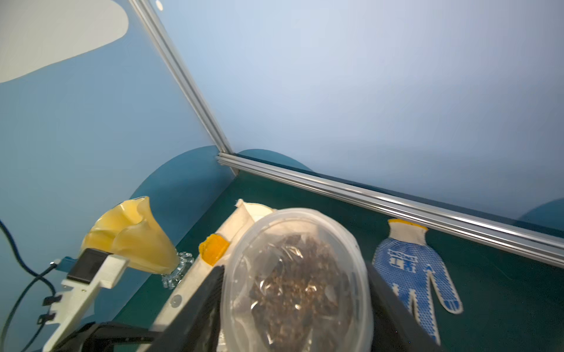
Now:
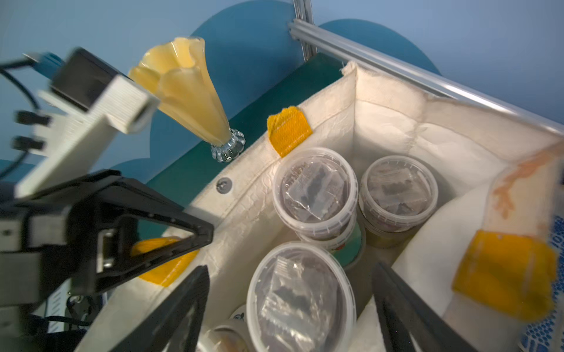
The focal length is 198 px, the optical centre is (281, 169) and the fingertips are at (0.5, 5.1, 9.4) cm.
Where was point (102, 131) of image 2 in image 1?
[96, 291]
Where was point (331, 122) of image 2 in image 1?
[240, 232]
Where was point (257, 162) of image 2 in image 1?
[197, 276]
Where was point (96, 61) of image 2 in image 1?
[95, 253]
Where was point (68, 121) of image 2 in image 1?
[72, 293]
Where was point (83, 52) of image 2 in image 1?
[89, 250]
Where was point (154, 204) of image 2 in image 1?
[127, 331]
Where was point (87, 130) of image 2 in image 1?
[89, 295]
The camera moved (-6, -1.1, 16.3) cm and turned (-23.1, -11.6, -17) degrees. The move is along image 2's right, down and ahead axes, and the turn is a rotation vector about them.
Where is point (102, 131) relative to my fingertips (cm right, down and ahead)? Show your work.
In image 1: (96, 291)
Lens distortion: small
Without the rotation = (96, 291) rotated by (23.1, 11.6, 17) degrees = (161, 151)
Parallax in x = 161 - 102 = 59 px
Pixels from centre = 161 - 281 = -120 px
Depth = (focal length * move right - pixels from centre * move ahead) / parallax = (198 * (-6) - (-120) * 16.3) / 59 = (-1188 - (-1956)) / 59 = 768 / 59 = 13.0 cm
Right of the camera ~ -11.8 cm
Down from the camera ~ -2.3 cm
From the fingertips = (right, down, depth) - fingertips = (-11.8, -2.3, 13.0) - (0.5, 5.1, 9.4) = (-12.3, -7.4, 3.6) cm
Between the fingers? no
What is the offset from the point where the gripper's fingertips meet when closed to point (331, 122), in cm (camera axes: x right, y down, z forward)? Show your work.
In image 1: (240, 232)
Lens distortion: small
Without the rotation = (240, 232) rotated by (23.1, 11.6, 17) degrees = (277, 142)
Parallax in x = 277 - 331 = -54 px
Pixels from centre = 277 - 281 = -4 px
Depth = (focal length * move right - pixels from centre * move ahead) / parallax = (198 * (-6) - (-4) * 16.3) / (-54) = (-1188 - (-65.2)) / (-54) = -1122.8 / (-54) = 20.8 cm
Right of the camera ~ 5.3 cm
Down from the camera ~ -4.6 cm
From the fingertips = (right, down, depth) - fingertips = (5.3, -4.6, 20.8) - (0.5, 5.1, 9.4) = (4.8, -9.7, 11.4) cm
Between the fingers? no
